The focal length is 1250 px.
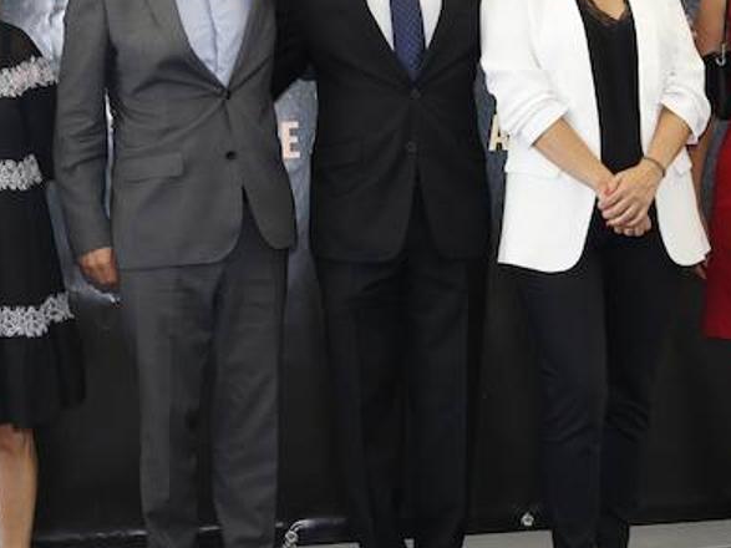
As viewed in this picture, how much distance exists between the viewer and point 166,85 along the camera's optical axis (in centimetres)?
267

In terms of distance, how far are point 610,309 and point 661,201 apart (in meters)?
0.26

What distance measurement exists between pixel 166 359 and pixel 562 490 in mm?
903

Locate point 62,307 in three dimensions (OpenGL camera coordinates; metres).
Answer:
(-0.68, -0.07, -2.76)

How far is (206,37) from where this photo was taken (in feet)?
8.87

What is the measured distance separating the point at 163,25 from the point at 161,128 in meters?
0.22

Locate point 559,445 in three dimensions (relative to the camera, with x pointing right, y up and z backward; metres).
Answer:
(0.41, -0.36, -2.73)

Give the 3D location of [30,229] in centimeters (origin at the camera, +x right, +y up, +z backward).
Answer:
(-73, 10, -267)

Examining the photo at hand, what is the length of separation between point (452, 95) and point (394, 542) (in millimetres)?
1021

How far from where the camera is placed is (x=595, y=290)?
2673 mm

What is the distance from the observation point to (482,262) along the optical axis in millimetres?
2776

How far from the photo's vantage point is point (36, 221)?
269cm

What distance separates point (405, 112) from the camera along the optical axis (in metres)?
2.63

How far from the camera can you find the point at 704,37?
298 cm

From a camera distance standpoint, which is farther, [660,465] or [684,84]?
[660,465]

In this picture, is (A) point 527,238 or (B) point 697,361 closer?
(A) point 527,238

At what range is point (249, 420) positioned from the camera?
2830 mm

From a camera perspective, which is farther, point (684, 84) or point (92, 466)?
point (92, 466)

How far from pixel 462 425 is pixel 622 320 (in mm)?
420

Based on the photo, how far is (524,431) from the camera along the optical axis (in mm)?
3674

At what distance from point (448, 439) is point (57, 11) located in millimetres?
1598
